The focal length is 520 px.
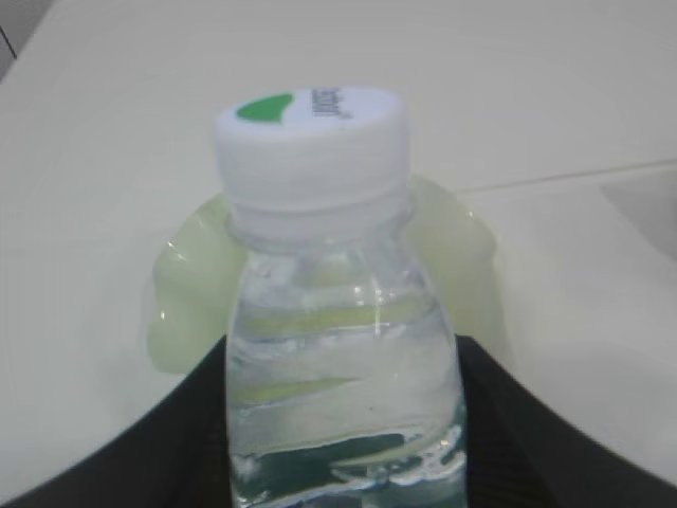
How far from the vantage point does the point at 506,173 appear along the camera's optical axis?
1.519ft

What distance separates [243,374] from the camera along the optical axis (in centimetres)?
10.4

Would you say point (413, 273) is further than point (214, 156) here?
No

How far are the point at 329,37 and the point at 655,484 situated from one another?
692 mm

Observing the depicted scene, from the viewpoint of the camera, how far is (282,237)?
34.1 centimetres

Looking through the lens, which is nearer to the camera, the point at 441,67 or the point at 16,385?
the point at 16,385

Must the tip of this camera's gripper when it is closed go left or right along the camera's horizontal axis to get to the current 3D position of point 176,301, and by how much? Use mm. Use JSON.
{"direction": "left", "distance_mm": 103}

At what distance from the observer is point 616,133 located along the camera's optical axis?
19.35 inches

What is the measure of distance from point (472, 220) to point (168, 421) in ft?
0.951

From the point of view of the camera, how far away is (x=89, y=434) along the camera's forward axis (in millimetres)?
314

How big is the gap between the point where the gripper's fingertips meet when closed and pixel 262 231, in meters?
0.232

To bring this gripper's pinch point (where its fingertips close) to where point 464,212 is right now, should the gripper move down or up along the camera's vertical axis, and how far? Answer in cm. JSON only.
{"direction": "up", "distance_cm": 4.8}

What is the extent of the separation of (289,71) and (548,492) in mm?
616

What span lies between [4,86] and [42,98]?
0.248 feet

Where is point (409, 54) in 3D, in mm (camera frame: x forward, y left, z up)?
(639, -87, 223)

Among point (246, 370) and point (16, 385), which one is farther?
point (16, 385)

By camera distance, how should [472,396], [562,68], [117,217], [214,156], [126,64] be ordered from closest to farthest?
[472,396]
[117,217]
[214,156]
[562,68]
[126,64]

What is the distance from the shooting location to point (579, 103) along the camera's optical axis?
20.97 inches

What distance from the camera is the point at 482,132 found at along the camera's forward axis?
50.9cm

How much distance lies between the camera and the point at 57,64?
687 mm

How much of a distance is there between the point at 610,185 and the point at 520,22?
0.334m

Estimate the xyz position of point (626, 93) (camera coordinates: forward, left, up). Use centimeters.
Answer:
(53.9, -29.5, 14.7)

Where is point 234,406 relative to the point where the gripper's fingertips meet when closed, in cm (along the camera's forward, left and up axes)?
(-2.2, 2.2, -0.1)

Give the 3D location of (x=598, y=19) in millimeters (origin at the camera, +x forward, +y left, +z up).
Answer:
(666, -329, 275)

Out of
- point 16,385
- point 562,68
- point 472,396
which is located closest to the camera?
point 472,396

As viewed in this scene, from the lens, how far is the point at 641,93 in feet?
1.760

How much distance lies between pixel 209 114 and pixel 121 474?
54.0 centimetres
